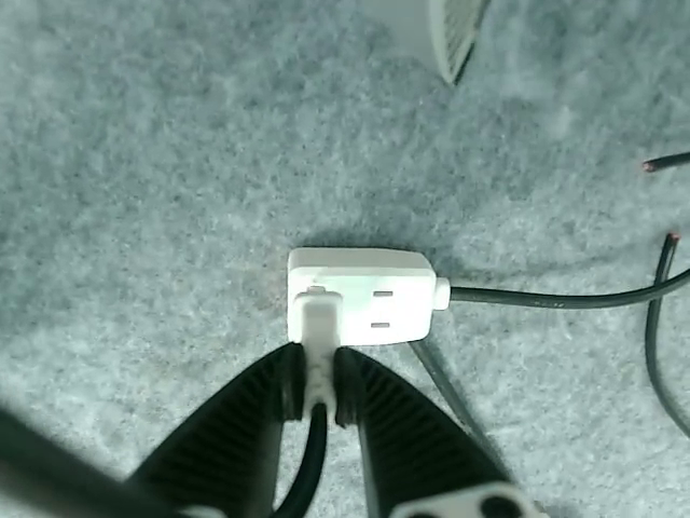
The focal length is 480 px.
The depth offset of point 577,281 relative to point 197,200 is 3.2 cm.
The depth offset of point 38,220 relative to point 486,500 is 7.7 cm.
The depth offset of point 642,278 relative to point 77,98 is 5.2 cm.
